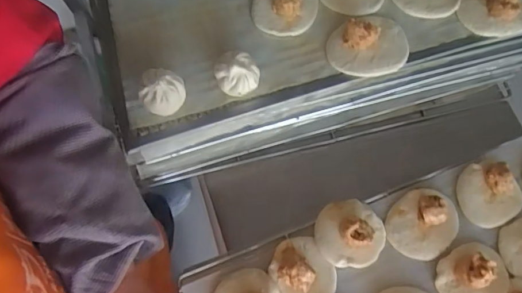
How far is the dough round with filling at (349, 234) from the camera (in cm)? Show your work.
Edge pixels: (314, 234), (385, 234)
True size ≈ 9.2 cm
Size in pixels = 385 − 314 = 71 px
Focal length ≈ 440 px
Distance from the camera = focal length × true size ÷ size in pixels = 440 × 9.2 ÷ 71 = 57.0 cm
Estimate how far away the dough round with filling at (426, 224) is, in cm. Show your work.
Edge pixels: (384, 224), (459, 224)
True size ≈ 9.6 cm
Size in pixels = 459 − 384 = 75 px
Distance from the camera = focal length × true size ÷ size in pixels = 440 × 9.6 ÷ 75 = 56.3 cm
